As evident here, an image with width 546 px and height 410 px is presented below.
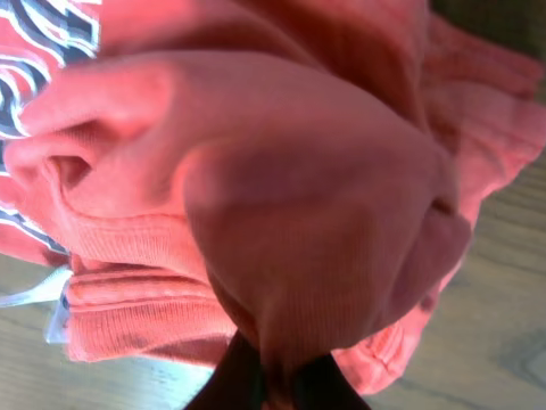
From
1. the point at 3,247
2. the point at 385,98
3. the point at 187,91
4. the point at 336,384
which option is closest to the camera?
the point at 336,384

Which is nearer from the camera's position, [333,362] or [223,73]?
[333,362]

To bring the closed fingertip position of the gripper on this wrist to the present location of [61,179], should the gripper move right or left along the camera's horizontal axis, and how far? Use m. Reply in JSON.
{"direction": "left", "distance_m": 0.081}

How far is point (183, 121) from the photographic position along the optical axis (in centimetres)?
11.9

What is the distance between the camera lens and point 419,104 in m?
0.142

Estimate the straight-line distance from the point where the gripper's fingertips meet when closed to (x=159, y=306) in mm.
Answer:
78

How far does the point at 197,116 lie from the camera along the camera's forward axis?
0.118 meters

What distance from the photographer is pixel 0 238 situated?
171 mm

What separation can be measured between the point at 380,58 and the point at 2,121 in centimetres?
15.6

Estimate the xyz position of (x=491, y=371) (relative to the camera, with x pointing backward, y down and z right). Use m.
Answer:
(-0.186, 0.085, 0.112)

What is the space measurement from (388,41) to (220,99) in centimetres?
6.7

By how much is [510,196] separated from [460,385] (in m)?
0.102

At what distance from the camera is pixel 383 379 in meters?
0.181

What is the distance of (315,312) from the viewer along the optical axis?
0.269ft

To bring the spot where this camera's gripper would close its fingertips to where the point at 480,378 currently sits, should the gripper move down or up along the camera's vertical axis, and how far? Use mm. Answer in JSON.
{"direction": "down", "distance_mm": 55}

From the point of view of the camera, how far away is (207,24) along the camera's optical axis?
0.440 ft

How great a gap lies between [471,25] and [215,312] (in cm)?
15.5

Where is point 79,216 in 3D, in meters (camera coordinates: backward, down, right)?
(-0.141, 0.005, -0.074)

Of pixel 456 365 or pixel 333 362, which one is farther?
pixel 456 365

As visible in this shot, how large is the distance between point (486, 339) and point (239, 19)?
0.606 ft

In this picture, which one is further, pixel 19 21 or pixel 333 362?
pixel 19 21

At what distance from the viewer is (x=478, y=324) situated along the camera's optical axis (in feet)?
0.587

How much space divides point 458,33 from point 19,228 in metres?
0.206

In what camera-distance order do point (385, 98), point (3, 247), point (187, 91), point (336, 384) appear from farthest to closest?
1. point (3, 247)
2. point (385, 98)
3. point (187, 91)
4. point (336, 384)

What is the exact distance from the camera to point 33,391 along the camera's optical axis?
21.3 centimetres

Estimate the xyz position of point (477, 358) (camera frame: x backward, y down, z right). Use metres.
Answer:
(-0.185, 0.077, 0.103)

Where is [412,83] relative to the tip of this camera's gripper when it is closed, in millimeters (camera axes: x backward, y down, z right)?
(-44, -80, 53)
